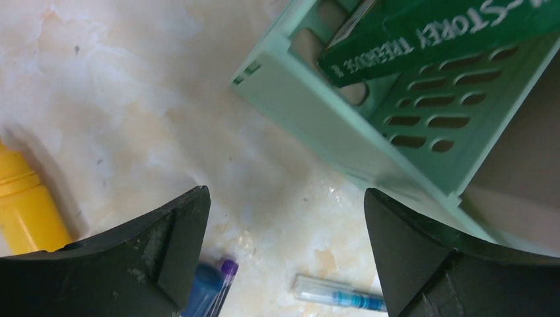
Q: What distance separates the spot at pixel (345, 199) from the camera in mm? Format: JSON
A: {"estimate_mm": 190}
Q: How much distance separates the camera from the spot at pixel (28, 78) in mm? Format: JSON
A: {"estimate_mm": 132}
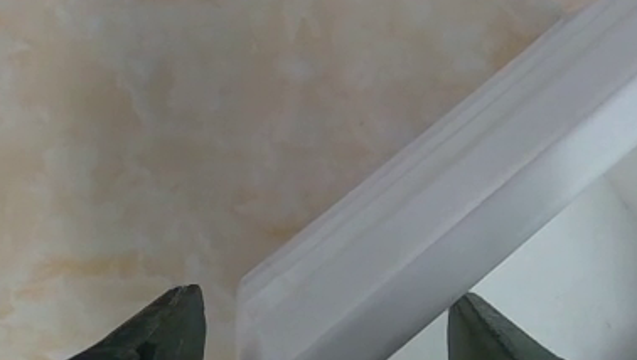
Q: What distance separates the spot at pixel (454, 202) from the camera in mm? Format: JSON
A: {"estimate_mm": 126}
Q: How much distance separates the camera from the spot at pixel (368, 172) in mm? Format: JSON
A: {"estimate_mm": 381}
